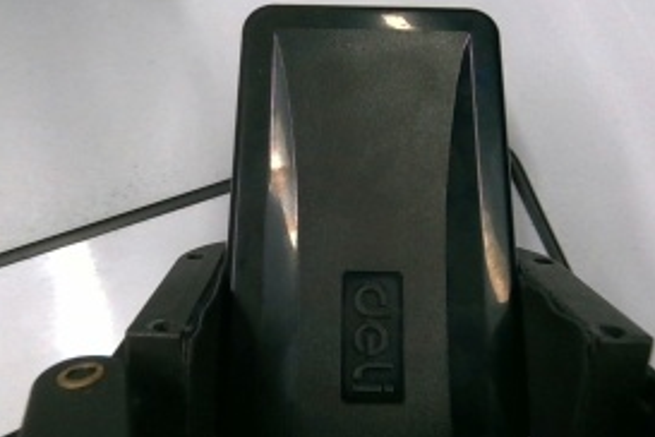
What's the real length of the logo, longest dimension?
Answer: approximately 1.9 cm
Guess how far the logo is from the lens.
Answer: approximately 7.8 cm
